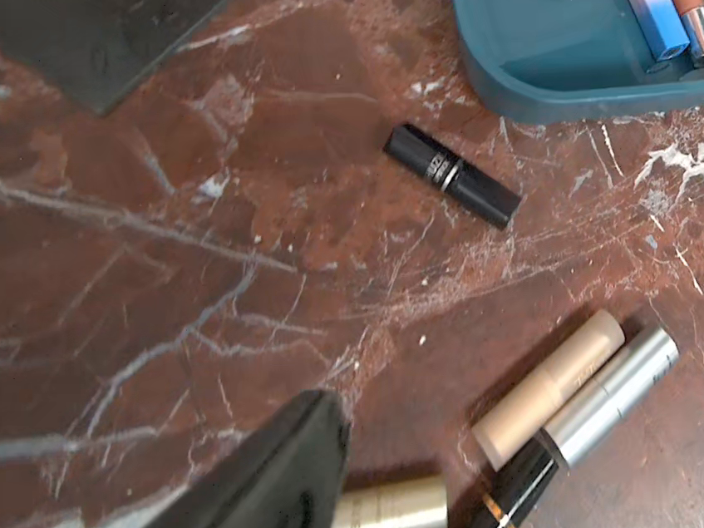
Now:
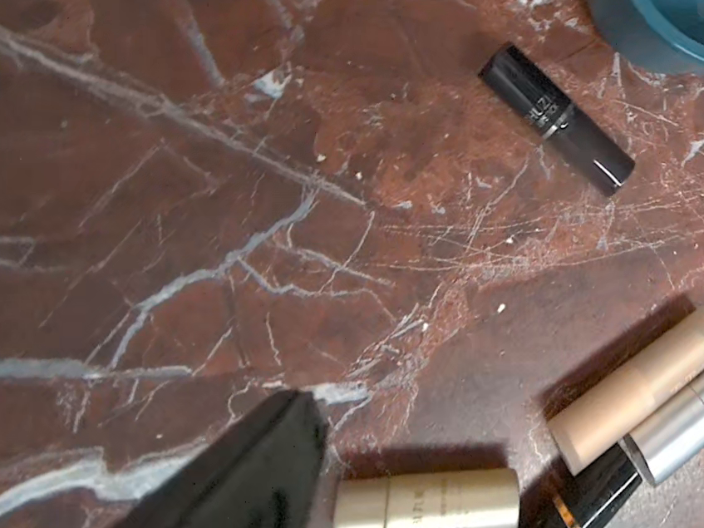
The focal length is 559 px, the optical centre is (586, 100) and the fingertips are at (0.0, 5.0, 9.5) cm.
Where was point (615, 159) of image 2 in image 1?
[502, 198]
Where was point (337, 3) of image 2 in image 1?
[263, 116]
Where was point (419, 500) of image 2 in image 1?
[357, 510]
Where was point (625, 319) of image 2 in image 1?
[534, 334]
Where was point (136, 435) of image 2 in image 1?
[109, 493]
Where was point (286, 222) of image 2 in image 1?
[231, 295]
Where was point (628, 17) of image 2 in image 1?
[492, 85]
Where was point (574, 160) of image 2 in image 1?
[473, 207]
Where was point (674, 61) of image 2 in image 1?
[540, 111]
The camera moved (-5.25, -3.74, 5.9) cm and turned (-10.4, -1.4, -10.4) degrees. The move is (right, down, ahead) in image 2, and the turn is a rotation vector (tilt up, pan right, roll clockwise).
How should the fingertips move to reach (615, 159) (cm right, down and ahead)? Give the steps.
Match in image 1: (502, 198)
Lens distortion: small
With the camera's turn undone = (502, 198) rotated by (10.4, 1.4, 10.4) degrees = (510, 81)
Shift in x = 510 − 615 = -105 px
Pixels from centre = 510 − 586 = -76 px
Depth = (focal length × move right − pixels from centre × move ahead) ÷ shift = (559 × (-5.25) − (-76) × 5.9) ÷ (-105) = (-2934.75 − (-448.4)) ÷ (-105) = -2486.35 ÷ (-105) = 23.7 cm
Right of the camera ≈ 1.2 cm
Down from the camera ≈ 2.3 cm
Offset = (right, down, depth) − fingertips = (1.2, 2.3, 23.7) − (0.0, 5.0, 9.5) = (1.2, -2.7, 14.2) cm
Would the fingertips close on that exact spot? no
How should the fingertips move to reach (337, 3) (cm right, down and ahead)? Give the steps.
Match in image 1: (263, 116)
Lens distortion: small
With the camera's turn undone = (263, 116) rotated by (10.4, 1.4, 10.4) degrees = (286, -43)
Shift in x = 286 − 337 = -51 px
Pixels from centre = 286 − 586 = -300 px
Depth = (focal length × move right − pixels from centre × move ahead) ÷ shift = (559 × (-5.25) − (-300) × 5.9) ÷ (-51) = (-2934.75 − (-1770)) ÷ (-51) = -1164.75 ÷ (-51) = 22.8 cm
Right of the camera ≈ -10.2 cm
Down from the camera ≈ -3.7 cm
Offset = (right, down, depth) − fingertips = (-10.2, -3.7, 22.8) − (0.0, 5.0, 9.5) = (-10.2, -8.7, 13.3) cm
Would the fingertips close on that exact spot? no
